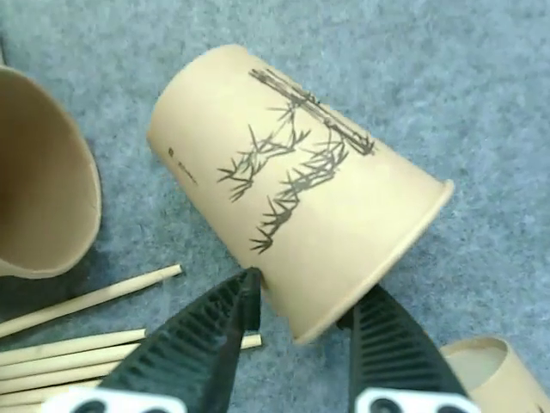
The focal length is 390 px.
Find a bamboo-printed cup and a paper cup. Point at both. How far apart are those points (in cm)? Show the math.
Bamboo-printed cup: pixel (50, 194), depth ~ 16.7 cm
Paper cup: pixel (310, 201), depth ~ 10.5 cm
Difference across the image ~ 10.8 cm
Depth difference = 16.7 - 10.5 = 6.2 cm
Distance = sqrt(difference across the image**2 + depth difference**2) = sqrt(10.8**2 + 6.2**2) = 12.5 cm
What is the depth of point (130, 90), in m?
0.177
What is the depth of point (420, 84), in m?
0.174
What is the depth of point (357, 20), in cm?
17.7
